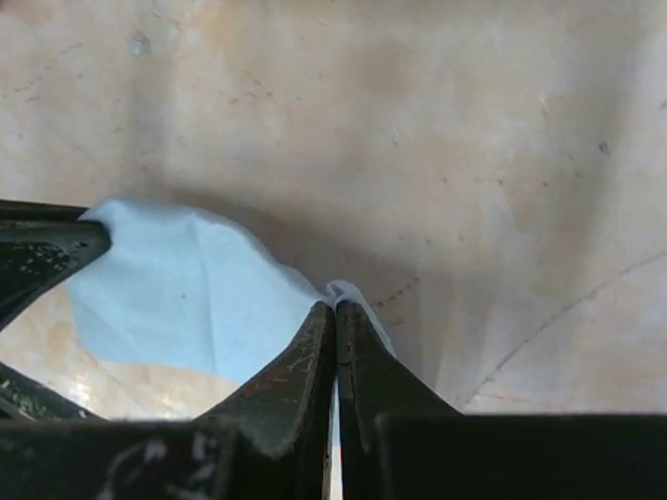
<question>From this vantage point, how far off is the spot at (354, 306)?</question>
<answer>0.141m</answer>
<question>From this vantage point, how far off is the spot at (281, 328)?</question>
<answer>0.183m</answer>
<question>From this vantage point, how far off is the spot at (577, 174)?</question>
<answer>0.146m</answer>
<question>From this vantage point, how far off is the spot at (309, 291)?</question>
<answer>0.174m</answer>
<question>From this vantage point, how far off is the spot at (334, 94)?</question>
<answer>0.176m</answer>
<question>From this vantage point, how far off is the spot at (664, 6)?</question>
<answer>0.129m</answer>
